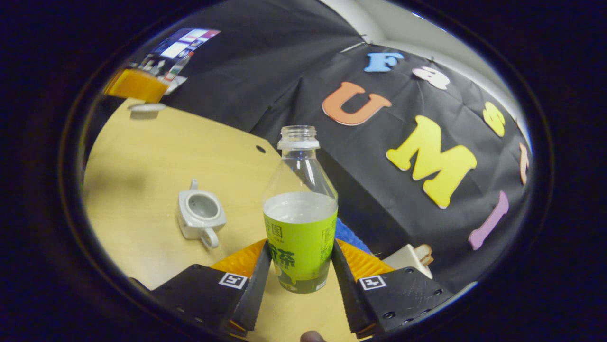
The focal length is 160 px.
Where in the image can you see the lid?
[146, 107]

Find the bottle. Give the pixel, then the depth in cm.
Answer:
(299, 223), 10.0 cm

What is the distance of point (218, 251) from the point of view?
18.8 cm

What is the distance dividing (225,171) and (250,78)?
0.673 m

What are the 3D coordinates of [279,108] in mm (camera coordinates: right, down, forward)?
(-171, -498, 908)

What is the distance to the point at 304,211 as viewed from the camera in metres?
0.103

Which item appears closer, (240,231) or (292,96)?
(240,231)

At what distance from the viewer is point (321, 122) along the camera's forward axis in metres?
0.707

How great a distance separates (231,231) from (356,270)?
242mm

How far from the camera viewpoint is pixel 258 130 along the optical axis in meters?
0.958

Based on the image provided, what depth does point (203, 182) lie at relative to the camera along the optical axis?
1.075 ft

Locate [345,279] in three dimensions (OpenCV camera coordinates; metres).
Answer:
(0.028, 0.081, 0.079)

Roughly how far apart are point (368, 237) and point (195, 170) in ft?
2.120

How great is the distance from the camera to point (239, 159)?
20.29 inches

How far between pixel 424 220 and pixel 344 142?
0.489m

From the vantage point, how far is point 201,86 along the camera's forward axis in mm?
671

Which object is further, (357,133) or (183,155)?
(357,133)

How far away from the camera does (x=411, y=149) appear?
48.4 cm

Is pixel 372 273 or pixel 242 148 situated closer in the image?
pixel 372 273
